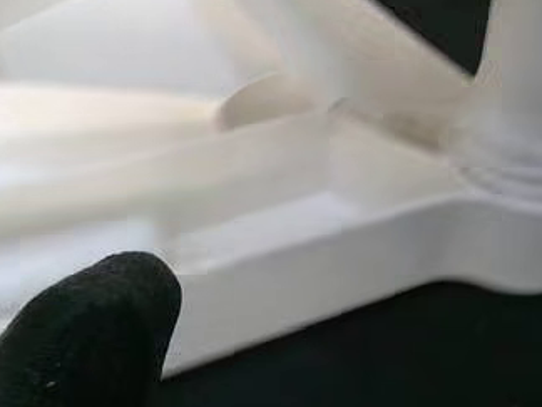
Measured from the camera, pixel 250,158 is 21.4 centimeters away.
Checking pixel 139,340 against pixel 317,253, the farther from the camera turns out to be pixel 317,253.
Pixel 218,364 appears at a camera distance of 20.0 centimeters.
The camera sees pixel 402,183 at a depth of 20.6 centimeters.
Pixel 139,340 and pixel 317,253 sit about 10.4 centimeters from each other.
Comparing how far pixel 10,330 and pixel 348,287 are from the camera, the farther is pixel 348,287.
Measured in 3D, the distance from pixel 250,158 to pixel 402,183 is 4.8 centimeters.
